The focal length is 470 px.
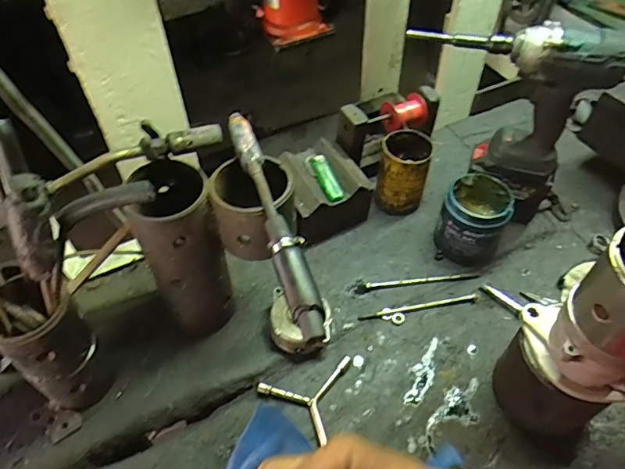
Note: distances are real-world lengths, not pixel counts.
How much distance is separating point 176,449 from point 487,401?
380 millimetres

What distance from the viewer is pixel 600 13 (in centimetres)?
136.8

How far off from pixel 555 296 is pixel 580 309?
0.271 metres

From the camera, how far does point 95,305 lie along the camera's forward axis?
68.5 centimetres

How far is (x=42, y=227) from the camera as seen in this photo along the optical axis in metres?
0.395

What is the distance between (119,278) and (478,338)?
515mm

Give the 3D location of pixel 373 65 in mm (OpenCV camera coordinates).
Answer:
(169, -472, 1325)

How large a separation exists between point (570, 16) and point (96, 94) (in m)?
1.383

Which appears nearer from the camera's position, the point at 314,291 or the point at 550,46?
the point at 314,291

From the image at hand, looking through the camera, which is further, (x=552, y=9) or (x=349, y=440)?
(x=552, y=9)

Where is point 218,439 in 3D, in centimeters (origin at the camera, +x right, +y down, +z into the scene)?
(-11.1, 24.2, 56.1)

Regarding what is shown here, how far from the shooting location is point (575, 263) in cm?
71.7

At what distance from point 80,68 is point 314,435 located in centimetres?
57.4

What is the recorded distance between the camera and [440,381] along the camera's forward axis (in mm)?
602

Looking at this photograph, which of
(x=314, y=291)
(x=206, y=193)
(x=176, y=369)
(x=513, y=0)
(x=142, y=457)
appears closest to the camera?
(x=314, y=291)

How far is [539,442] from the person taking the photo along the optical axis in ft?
1.907

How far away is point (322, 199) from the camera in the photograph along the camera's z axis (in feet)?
2.227

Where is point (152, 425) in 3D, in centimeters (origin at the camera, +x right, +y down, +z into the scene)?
(-19.6, 23.4, 58.2)

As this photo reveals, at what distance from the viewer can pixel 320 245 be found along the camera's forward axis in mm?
732

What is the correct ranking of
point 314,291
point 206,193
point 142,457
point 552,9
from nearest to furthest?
point 314,291, point 206,193, point 142,457, point 552,9

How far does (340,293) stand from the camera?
2.244ft

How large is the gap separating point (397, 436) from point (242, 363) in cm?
21.2

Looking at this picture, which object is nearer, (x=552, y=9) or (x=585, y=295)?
(x=585, y=295)
